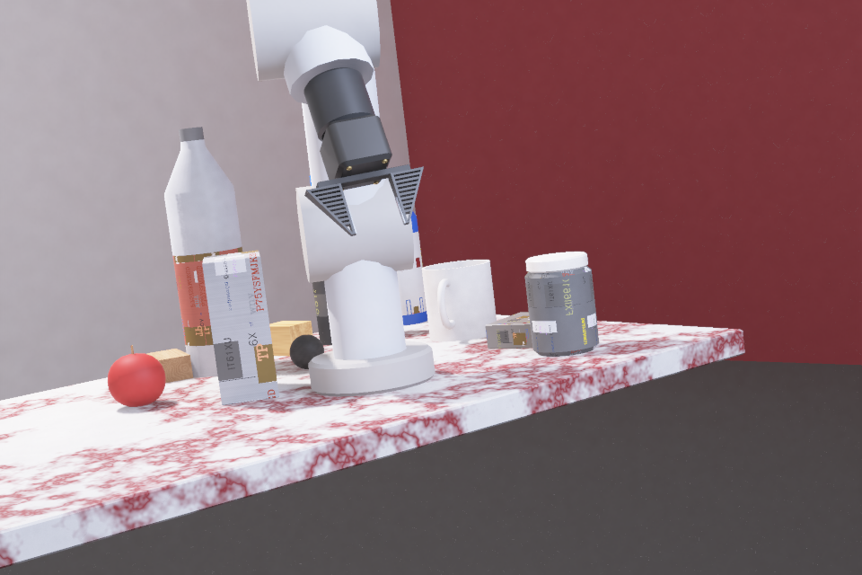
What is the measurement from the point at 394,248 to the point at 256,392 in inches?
8.81

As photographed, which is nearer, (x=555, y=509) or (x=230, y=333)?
(x=230, y=333)

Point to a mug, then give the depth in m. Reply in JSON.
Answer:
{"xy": [459, 299], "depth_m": 1.750}

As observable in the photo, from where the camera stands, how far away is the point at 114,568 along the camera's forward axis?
350.6cm

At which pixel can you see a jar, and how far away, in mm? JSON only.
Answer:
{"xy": [561, 304], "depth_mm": 1540}

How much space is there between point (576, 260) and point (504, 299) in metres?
4.483

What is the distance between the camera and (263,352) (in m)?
1.501

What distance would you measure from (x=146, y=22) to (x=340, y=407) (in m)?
4.127

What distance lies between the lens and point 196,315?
170.1 cm

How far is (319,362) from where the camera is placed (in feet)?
4.909

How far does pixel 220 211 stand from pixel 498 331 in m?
0.377

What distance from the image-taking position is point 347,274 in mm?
1473

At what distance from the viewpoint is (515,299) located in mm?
5977

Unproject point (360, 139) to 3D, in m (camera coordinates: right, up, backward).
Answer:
(-0.064, 0.133, -1.225)

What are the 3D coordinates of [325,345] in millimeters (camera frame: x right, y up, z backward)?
(-144, -79, -1857)

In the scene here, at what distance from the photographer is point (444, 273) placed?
174.9 cm

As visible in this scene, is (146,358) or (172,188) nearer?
(146,358)

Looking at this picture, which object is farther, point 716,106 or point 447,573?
point 716,106

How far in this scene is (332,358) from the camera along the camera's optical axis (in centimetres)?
151.6
